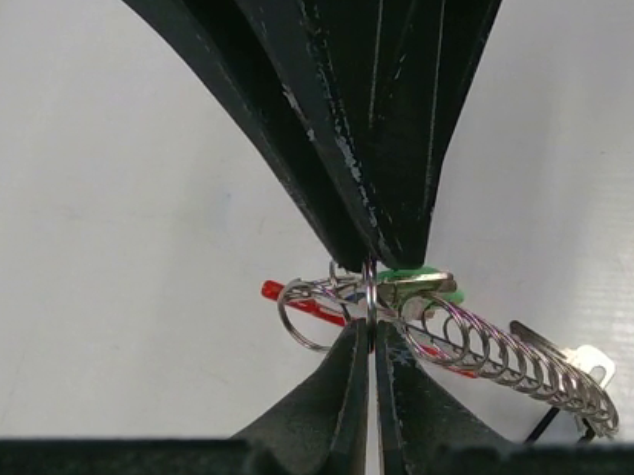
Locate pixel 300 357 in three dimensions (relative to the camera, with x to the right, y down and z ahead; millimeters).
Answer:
(-8, 67, 334)

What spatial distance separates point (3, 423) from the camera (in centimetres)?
42.7

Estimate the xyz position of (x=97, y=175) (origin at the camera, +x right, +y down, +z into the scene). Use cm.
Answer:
(-16.2, -4.6, 46.8)

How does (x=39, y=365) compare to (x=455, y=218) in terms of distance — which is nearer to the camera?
(x=455, y=218)

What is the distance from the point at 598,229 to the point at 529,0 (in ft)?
0.481

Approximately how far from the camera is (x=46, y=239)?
1.546ft

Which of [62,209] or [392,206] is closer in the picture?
[392,206]

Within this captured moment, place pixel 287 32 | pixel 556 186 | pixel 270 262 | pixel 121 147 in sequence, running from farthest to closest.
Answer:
pixel 121 147
pixel 270 262
pixel 556 186
pixel 287 32

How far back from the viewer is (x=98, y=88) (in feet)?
1.653

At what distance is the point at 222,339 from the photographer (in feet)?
1.193

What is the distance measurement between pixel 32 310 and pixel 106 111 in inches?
6.32

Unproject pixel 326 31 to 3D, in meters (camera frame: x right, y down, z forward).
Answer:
(0.002, -0.040, 0.118)

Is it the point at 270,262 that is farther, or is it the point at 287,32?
the point at 270,262

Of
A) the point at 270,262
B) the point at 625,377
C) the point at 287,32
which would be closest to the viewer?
the point at 287,32

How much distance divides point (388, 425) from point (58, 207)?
44.6cm

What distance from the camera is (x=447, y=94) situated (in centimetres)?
14.4

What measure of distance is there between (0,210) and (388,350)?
0.476 meters

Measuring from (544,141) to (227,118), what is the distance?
216 millimetres

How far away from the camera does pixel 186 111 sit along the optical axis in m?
0.446

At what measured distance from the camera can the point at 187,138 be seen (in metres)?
0.436

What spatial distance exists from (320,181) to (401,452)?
8.4 cm

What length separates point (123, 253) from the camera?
42.8 centimetres

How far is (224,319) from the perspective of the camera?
0.368m
